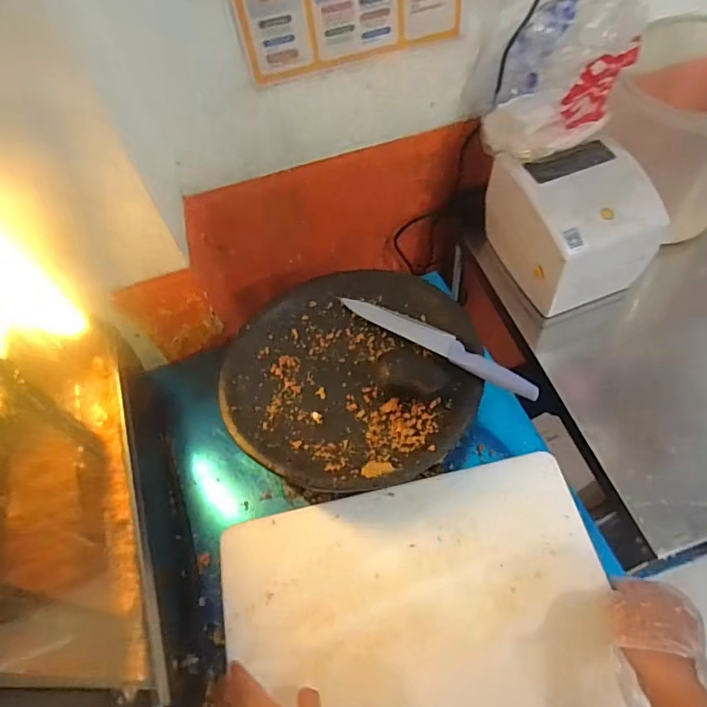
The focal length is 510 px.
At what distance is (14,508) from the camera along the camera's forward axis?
0.547 m

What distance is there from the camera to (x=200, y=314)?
0.792m

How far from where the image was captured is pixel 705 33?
81.5 cm

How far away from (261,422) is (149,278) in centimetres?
24.7

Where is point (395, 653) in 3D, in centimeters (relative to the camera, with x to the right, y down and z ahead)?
(4.8, 34.4, 56.0)

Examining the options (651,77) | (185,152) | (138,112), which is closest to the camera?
(138,112)

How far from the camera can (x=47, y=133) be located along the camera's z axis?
63.7cm

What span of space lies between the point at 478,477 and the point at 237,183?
570 mm

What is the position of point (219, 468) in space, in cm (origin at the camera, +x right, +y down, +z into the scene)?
(-19.3, 16.7, 73.7)

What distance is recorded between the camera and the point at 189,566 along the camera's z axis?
65.8 cm

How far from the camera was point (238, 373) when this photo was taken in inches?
28.89

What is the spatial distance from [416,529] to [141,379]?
446 millimetres

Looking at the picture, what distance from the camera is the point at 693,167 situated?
0.780 m

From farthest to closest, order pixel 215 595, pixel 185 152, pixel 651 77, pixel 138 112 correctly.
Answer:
pixel 651 77 > pixel 185 152 > pixel 138 112 > pixel 215 595

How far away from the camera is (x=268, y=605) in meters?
0.601

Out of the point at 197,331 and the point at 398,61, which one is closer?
the point at 398,61

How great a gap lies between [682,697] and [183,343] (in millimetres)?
759

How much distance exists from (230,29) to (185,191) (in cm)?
22.8

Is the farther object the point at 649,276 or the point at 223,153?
the point at 649,276

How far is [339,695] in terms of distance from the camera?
0.542m

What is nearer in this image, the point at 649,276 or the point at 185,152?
the point at 185,152

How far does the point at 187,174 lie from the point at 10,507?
1.637 ft

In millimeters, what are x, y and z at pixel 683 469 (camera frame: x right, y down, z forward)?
(858, 303, 1270)
